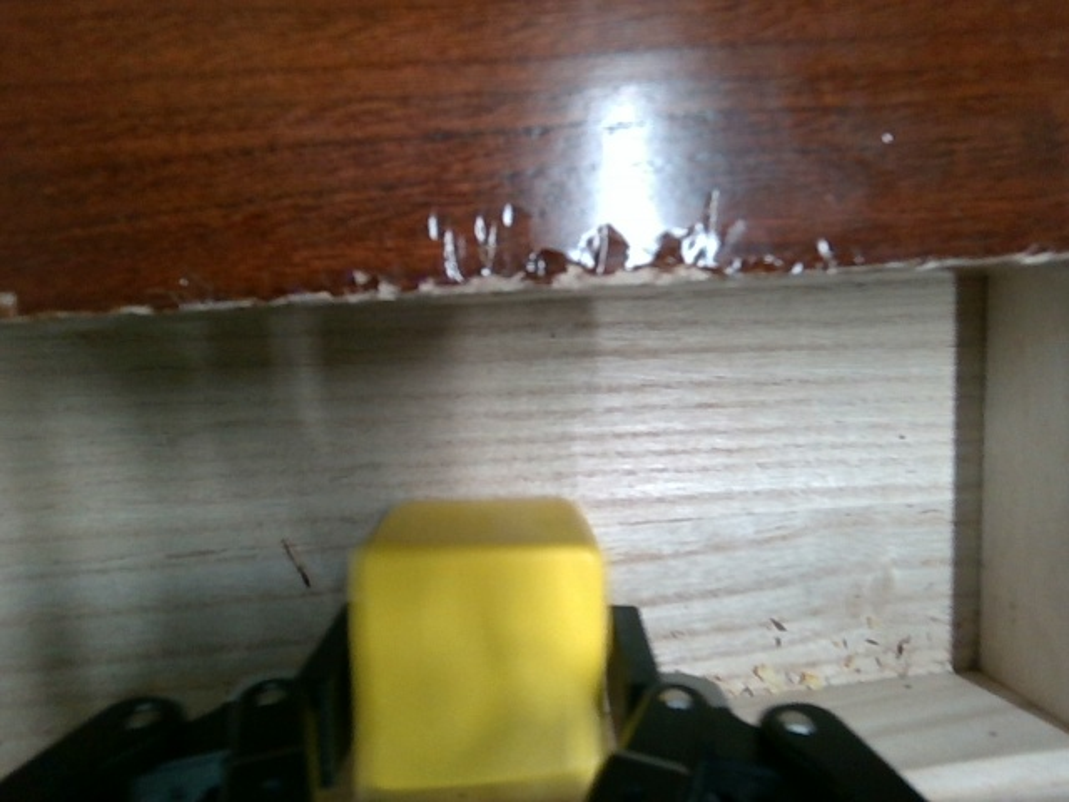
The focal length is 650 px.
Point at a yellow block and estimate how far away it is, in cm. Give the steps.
Position in the image: (480, 602)
Opposite edges: (351, 649), (605, 649)
Span in pixels = 605 - 351 = 254 px
Actual span ≈ 5.0 cm
Depth = focal length * actual span / span in pixels = 650 * 5.0 / 254 = 12.8 cm
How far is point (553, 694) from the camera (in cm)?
12.4
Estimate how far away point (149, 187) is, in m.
0.081
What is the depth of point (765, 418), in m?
0.185
